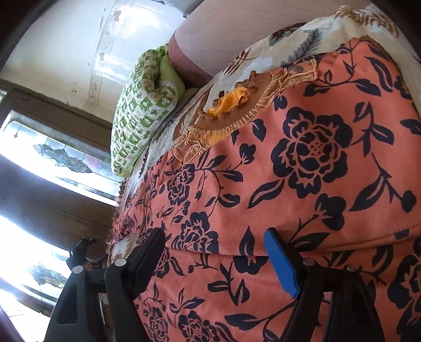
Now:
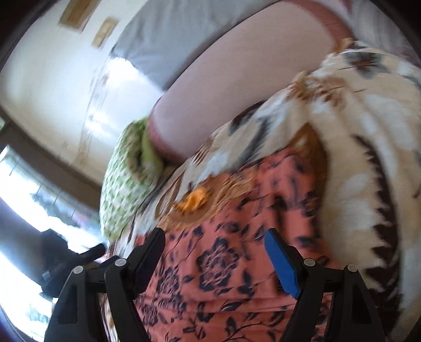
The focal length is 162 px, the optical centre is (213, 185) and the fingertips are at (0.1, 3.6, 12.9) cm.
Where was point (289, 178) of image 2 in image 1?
[371, 60]
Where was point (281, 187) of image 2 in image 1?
[362, 70]
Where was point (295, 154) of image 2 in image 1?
[370, 43]
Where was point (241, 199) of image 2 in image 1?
[305, 85]
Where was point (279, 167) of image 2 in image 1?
[353, 52]
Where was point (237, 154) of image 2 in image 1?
[286, 56]
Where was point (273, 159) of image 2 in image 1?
[342, 47]
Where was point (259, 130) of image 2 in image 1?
[309, 37]
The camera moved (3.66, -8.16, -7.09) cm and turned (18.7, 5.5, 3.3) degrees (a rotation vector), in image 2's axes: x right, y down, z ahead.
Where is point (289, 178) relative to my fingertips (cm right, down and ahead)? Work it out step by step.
In image 1: (371, 60)
Lens distortion: too large to triangulate
Estimated depth ≈ 16.6 cm
Right of the camera ≈ 8.4 cm
Down from the camera ≈ -0.7 cm
Offset = (right, down, depth) - fingertips = (8.4, -0.7, 16.6) - (0.1, 3.6, 12.9) = (8.3, -4.3, 3.7) cm
Between the fingers? no
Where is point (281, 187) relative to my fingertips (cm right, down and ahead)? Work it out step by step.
In image 1: (362, 70)
Lens distortion: too large to triangulate
Estimated depth ≈ 17.6 cm
Right of the camera ≈ 7.9 cm
Down from the camera ≈ 0.3 cm
Offset = (right, down, depth) - fingertips = (7.9, 0.3, 17.6) - (0.1, 3.6, 12.9) = (7.8, -3.3, 4.7) cm
Between the fingers? no
